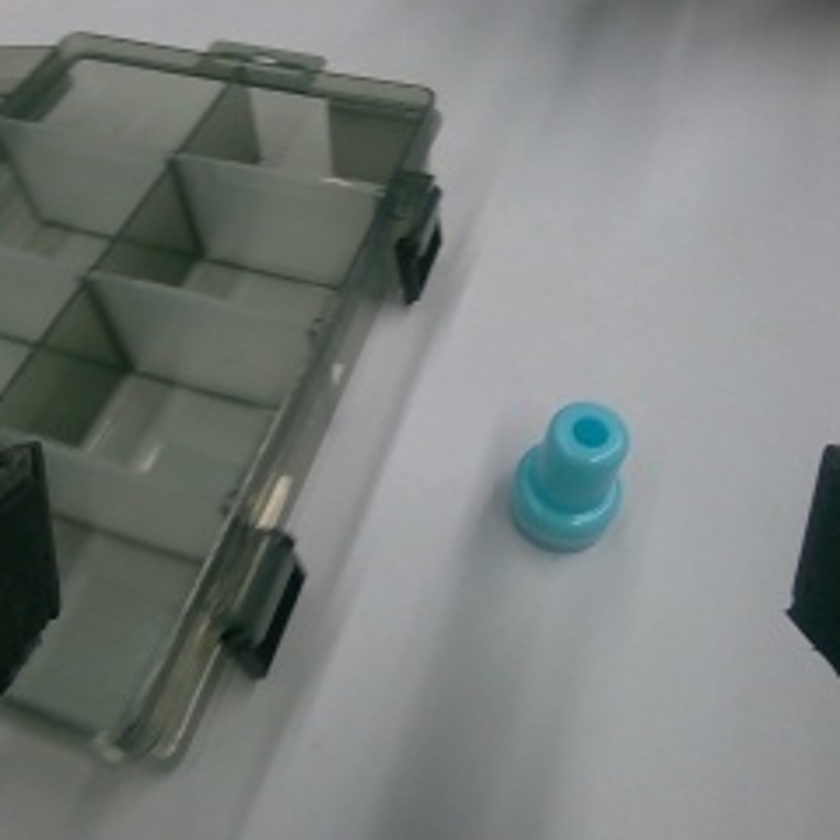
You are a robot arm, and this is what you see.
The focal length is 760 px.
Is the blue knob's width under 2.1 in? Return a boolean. true
